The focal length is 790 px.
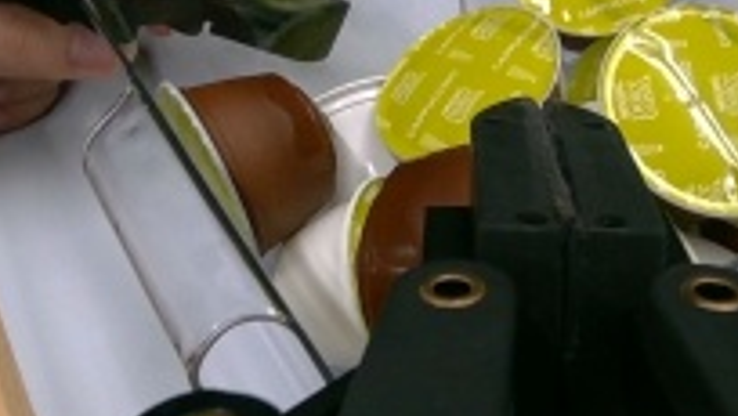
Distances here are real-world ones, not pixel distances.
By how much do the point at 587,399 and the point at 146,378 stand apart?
0.179 m

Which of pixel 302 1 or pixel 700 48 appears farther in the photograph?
pixel 302 1

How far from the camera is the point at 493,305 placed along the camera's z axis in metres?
0.072

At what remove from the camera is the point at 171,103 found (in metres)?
0.191

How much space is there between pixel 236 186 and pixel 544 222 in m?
0.114

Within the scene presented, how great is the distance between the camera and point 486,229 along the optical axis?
3.23 inches

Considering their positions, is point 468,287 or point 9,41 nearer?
point 468,287

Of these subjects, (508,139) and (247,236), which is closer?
(508,139)

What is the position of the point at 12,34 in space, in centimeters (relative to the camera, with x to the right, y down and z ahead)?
(-10.6, -5.3, 24.8)

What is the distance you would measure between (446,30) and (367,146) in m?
0.040

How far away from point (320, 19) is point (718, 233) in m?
0.129

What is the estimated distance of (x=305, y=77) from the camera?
241mm

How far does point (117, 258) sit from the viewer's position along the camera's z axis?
267mm

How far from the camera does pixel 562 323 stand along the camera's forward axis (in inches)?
3.26

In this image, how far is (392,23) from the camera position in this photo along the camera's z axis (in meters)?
0.251

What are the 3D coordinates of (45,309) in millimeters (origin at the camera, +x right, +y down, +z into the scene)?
(-98, 30, 259)

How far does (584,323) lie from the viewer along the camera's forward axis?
8.1 cm
